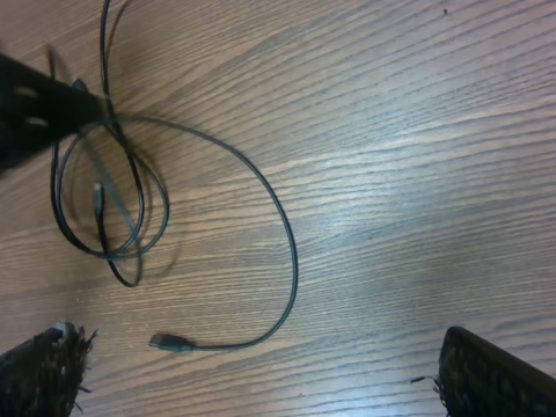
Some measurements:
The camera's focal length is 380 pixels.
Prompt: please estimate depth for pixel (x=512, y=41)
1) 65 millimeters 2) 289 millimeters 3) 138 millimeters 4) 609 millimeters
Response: 2) 289 millimeters

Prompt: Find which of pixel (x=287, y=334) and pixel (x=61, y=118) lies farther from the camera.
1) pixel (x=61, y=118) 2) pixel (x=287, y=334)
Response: 2) pixel (x=287, y=334)

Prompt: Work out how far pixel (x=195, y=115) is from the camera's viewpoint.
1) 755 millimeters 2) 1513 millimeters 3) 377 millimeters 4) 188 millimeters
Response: 3) 377 millimeters

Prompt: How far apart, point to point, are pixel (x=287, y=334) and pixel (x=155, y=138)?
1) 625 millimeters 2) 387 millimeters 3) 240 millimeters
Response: 3) 240 millimeters

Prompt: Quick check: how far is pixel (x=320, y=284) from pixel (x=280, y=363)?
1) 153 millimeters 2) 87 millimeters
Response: 2) 87 millimeters

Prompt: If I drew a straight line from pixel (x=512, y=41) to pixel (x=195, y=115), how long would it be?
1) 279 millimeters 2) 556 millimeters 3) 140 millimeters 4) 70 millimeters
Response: 1) 279 millimeters

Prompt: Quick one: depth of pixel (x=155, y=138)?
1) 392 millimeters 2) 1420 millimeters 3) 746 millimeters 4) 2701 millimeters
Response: 1) 392 millimeters

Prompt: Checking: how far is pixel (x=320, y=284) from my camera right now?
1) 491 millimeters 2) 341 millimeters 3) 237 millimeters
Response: 2) 341 millimeters

